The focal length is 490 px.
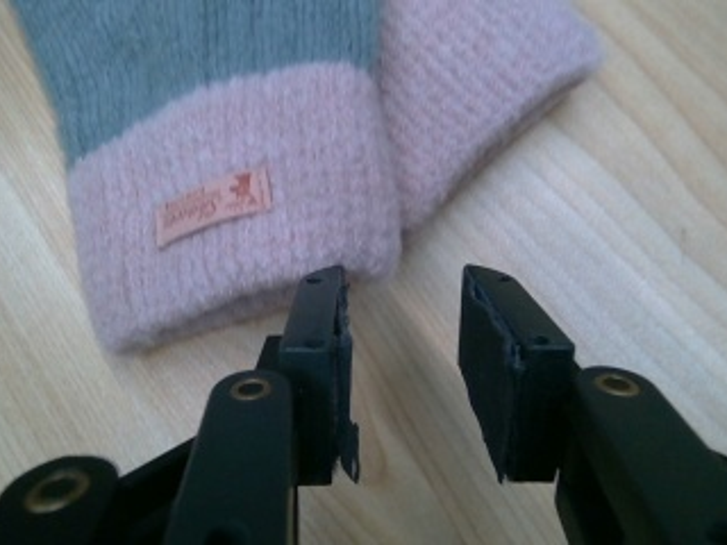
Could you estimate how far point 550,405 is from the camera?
7.3 centimetres

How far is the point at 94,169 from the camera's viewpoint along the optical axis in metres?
0.125

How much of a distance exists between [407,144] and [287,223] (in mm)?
40

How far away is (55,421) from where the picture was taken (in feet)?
0.399

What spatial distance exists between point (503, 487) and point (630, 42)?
0.131m

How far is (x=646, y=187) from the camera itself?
136 mm

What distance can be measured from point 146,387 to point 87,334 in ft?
0.070

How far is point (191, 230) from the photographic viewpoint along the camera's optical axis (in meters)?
0.116

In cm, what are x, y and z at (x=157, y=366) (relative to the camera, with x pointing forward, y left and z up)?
(12.4, 5.2, -2.4)

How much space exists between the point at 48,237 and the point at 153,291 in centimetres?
4.1

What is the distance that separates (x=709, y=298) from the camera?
0.424 ft

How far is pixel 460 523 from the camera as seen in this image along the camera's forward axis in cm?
11.7

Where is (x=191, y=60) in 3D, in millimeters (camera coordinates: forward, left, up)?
(125, 44, 54)

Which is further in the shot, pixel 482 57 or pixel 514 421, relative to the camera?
pixel 482 57

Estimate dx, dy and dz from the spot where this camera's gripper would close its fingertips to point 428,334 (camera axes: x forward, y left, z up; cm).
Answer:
(1.4, -0.9, -0.7)

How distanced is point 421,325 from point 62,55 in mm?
122

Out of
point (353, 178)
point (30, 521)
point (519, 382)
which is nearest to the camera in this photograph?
point (30, 521)

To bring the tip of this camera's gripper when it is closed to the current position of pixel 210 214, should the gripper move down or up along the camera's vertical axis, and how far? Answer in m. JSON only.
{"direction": "up", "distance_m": 0.022}

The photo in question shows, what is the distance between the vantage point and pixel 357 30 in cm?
12.6

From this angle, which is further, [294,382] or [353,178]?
[353,178]

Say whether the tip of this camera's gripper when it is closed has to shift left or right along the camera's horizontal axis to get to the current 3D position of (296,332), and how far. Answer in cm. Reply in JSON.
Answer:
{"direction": "left", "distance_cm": 1.8}

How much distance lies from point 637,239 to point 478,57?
0.212 ft

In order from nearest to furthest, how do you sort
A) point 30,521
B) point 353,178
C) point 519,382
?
point 30,521, point 519,382, point 353,178

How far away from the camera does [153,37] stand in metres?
0.128

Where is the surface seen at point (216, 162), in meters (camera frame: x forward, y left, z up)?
(0.118, 0.035, 0.027)

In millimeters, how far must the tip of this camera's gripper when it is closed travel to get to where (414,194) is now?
33
